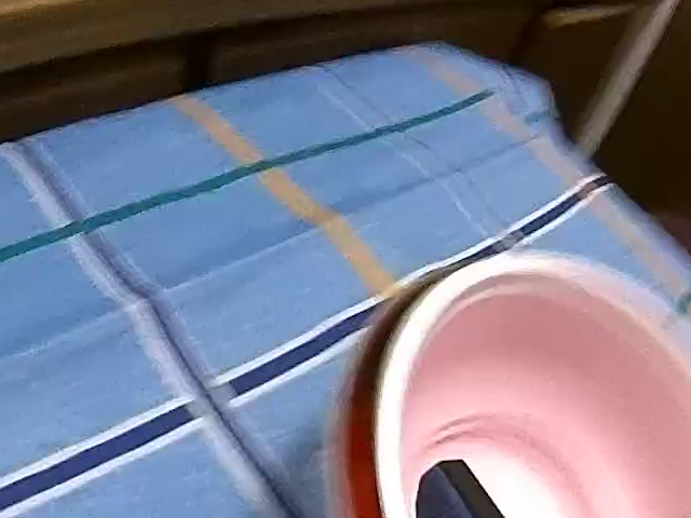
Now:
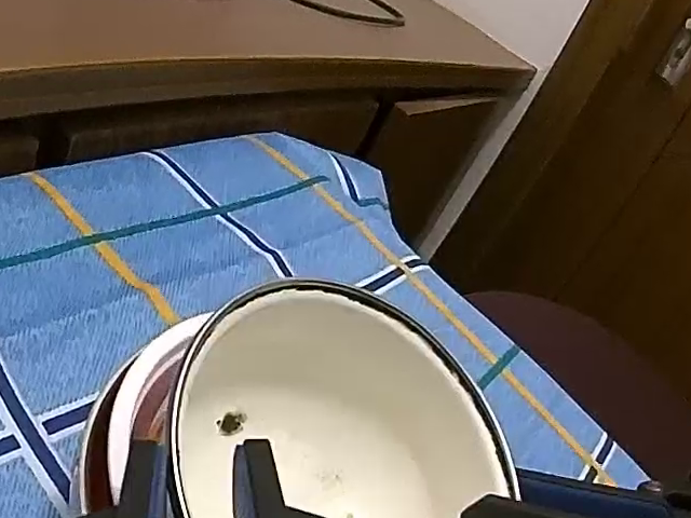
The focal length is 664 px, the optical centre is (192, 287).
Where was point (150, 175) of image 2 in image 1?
[309, 94]
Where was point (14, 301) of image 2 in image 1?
[177, 243]
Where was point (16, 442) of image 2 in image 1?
[195, 411]
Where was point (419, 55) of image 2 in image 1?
out of view
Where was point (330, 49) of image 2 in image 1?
out of view
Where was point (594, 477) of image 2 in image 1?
out of view
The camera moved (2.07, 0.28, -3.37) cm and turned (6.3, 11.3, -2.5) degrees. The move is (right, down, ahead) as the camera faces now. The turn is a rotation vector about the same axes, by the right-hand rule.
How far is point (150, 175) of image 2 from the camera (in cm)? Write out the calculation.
Match in image 1: (309, 94)
Lens distortion: too large to triangulate
Depth ~ 35.7 cm
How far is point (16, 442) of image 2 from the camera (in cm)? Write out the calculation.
Match in image 1: (195, 411)
Lens distortion: too large to triangulate
Depth ~ 21.3 cm
